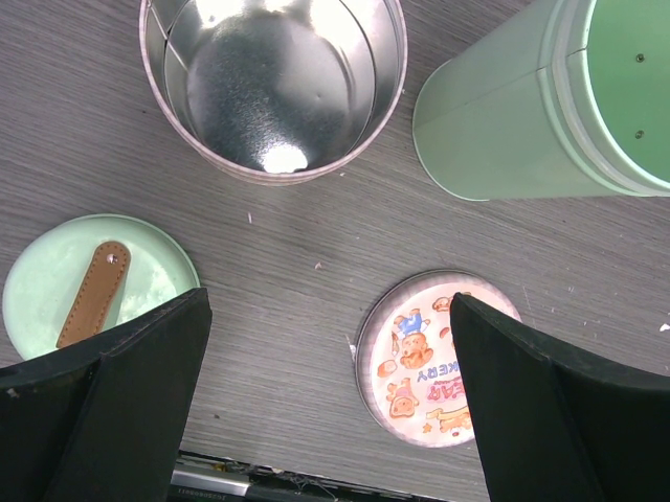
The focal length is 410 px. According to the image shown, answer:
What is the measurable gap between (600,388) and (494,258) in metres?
0.260

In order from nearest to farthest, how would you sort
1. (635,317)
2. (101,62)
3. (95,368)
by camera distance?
(95,368)
(101,62)
(635,317)

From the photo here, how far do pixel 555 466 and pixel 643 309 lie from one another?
34.8 centimetres

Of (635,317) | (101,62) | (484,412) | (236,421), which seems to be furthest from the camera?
(635,317)

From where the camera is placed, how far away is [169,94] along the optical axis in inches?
9.78

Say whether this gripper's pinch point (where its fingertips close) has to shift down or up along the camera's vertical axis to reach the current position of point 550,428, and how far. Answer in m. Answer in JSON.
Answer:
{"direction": "down", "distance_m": 0.018}

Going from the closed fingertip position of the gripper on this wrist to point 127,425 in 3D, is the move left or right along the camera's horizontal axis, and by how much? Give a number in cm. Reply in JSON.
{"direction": "left", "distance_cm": 4.3}

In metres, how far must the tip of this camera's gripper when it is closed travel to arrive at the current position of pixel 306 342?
0.149

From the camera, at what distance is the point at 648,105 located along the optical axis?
222mm

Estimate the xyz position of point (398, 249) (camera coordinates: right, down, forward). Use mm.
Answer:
(45, -3, 297)

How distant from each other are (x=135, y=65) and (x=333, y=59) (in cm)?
12.5

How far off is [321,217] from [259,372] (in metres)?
0.117

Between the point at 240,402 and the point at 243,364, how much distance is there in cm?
2.7

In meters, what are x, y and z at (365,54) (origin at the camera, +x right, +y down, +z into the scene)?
(0.020, -0.131, 0.270)

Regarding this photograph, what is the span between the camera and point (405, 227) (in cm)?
29.6

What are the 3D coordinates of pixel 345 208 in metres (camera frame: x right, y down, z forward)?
(0.007, -0.031, 0.286)

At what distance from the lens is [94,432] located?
0.253 ft

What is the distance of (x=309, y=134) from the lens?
275 millimetres

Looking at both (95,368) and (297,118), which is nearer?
(95,368)

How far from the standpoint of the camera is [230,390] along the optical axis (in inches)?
11.15

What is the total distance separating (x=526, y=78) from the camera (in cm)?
16.7

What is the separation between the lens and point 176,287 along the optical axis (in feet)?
0.814

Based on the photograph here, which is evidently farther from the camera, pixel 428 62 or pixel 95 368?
pixel 428 62

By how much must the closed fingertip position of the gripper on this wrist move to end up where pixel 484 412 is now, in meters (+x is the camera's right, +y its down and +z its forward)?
(0.045, 0.029, -0.033)

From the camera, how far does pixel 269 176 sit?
8.18 inches

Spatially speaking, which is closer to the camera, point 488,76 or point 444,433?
point 488,76

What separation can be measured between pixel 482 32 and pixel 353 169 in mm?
138
